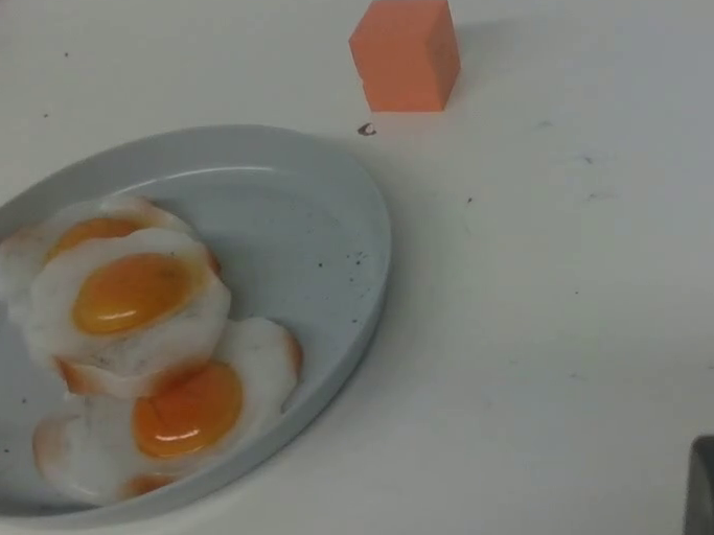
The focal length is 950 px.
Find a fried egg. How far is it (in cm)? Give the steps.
Location: (117, 446)
Endpoints: (45, 479), (301, 356)
Size in the image = √((301 − 45)² + (479 − 356)²) = 284 px
Real size ≈ 8.9 cm
Depth = focal length × real size ÷ size in the image = 950 × 8.9 ÷ 284 = 29.8 cm
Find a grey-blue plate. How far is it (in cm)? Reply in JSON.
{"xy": [279, 201], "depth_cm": 38.2}
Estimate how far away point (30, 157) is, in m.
0.449
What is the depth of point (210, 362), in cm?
31.8
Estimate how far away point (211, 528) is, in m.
0.283
